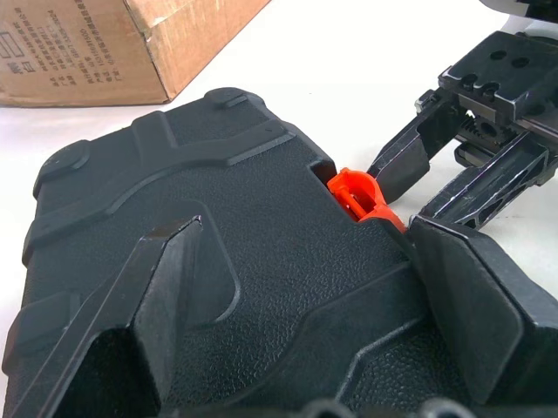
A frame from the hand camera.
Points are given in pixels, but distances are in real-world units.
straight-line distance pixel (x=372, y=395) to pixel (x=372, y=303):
22 millimetres.
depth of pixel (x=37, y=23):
316 millimetres.
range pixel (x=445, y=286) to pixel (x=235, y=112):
135 millimetres.
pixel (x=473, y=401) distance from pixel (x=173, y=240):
73 millimetres.
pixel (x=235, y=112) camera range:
180 millimetres.
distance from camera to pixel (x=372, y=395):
77 millimetres.
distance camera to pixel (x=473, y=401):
70 millimetres.
